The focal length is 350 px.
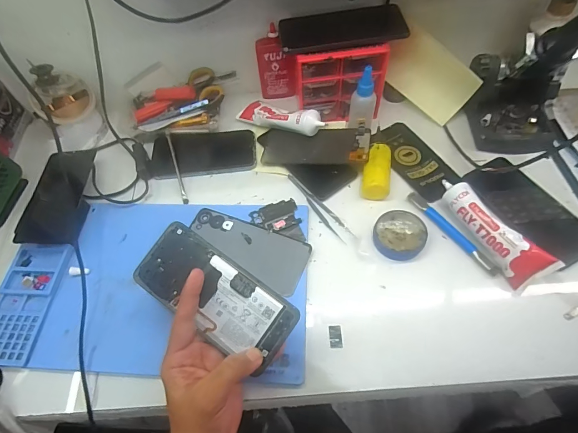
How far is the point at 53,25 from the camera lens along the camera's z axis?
49.1cm

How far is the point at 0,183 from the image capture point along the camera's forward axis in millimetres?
482

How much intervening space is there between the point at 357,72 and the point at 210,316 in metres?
0.39

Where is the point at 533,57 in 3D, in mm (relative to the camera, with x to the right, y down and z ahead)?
(300, -196, 443)

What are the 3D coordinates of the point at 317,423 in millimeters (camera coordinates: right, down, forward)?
(40, 302, 513)

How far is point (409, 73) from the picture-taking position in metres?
0.56

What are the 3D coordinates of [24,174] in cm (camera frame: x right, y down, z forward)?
(-39.8, -6.4, 51.4)

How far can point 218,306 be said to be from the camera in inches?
13.65

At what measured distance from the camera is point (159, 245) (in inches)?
14.30

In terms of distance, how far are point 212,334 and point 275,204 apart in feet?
0.66

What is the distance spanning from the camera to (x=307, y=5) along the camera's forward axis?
1.724ft

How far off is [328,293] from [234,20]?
0.42 m

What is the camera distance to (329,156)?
0.51 m

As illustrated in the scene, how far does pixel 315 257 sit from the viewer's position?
441 mm

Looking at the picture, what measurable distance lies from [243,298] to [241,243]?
10.7cm

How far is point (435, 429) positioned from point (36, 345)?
1009mm

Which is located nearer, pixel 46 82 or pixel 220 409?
pixel 220 409

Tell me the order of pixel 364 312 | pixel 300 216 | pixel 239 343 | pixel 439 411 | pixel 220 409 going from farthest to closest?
pixel 439 411, pixel 300 216, pixel 364 312, pixel 239 343, pixel 220 409

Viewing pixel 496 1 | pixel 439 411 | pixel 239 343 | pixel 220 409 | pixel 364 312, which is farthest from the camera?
pixel 439 411

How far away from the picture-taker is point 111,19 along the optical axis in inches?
19.83

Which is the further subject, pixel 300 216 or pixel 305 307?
pixel 300 216

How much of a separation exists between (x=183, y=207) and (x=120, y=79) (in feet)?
0.84

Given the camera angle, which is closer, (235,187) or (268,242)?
(268,242)
